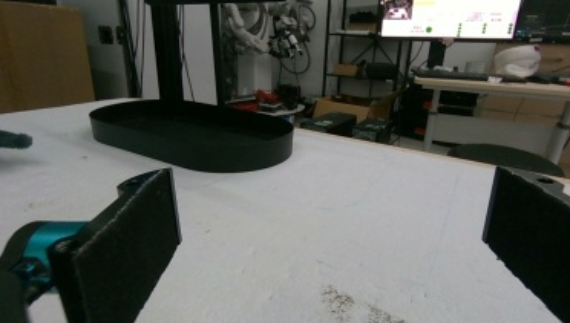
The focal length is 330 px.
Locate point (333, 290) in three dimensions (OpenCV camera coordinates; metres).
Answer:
(0.027, 0.073, 0.186)

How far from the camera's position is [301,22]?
3055 mm

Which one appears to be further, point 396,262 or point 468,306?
point 396,262

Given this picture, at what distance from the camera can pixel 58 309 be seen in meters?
0.17

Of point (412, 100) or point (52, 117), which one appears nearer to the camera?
point (52, 117)

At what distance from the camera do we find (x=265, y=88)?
115.06 inches

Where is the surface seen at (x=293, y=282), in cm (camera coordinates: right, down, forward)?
(0.5, 7.0, 19.1)

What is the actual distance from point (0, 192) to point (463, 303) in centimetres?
36.6

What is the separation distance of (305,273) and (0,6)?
5.213ft

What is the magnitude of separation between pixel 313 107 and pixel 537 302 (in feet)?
8.78

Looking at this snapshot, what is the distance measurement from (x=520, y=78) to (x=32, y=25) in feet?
6.32

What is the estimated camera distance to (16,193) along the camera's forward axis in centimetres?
29.0

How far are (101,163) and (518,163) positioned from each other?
1.06 m

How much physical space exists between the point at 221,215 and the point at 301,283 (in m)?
0.10

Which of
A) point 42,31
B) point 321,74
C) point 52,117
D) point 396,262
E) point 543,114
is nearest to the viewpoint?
point 396,262

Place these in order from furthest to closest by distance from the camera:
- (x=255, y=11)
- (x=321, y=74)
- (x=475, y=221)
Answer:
(x=321, y=74), (x=255, y=11), (x=475, y=221)

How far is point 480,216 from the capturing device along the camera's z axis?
26.6 centimetres

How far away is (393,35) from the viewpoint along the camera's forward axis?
160.6 centimetres

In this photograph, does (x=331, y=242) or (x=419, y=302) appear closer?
(x=419, y=302)

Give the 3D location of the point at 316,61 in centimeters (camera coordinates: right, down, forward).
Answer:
(30.2, -94.7, 317.7)

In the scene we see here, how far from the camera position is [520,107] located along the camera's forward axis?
223.7 centimetres

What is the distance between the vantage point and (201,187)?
31.0 cm

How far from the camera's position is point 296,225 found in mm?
250
